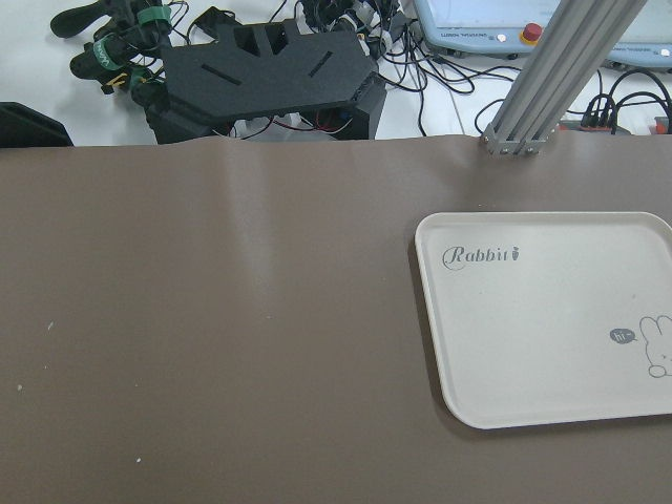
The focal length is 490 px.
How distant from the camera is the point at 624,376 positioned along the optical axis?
0.472 m

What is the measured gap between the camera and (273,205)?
515 mm

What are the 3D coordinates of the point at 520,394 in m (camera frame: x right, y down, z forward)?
(0.170, 0.129, 0.452)

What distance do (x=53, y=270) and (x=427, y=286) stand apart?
355 mm

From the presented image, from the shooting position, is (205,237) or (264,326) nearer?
(264,326)

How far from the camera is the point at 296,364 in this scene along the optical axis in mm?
440

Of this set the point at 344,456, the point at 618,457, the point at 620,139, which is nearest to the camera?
the point at 344,456

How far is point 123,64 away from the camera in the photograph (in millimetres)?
626

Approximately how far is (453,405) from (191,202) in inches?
12.70

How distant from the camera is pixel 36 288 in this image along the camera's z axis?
0.443 metres

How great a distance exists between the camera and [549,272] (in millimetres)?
517

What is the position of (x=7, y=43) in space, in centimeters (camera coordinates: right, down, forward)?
(-48.2, -31.0, 71.1)

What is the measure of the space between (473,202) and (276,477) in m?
0.349

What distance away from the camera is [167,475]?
38.6 cm

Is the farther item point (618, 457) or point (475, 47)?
point (475, 47)

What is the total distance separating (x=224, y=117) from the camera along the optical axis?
1.761 ft

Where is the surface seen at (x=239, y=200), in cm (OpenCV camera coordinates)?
(-10.1, -5.8, 51.2)

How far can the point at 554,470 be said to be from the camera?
1.394ft

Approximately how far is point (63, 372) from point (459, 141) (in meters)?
0.478

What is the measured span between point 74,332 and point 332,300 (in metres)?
0.232

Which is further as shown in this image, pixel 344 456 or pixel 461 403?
pixel 461 403

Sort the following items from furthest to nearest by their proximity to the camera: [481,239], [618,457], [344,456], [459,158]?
1. [459,158]
2. [481,239]
3. [618,457]
4. [344,456]

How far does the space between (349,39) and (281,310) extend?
368mm
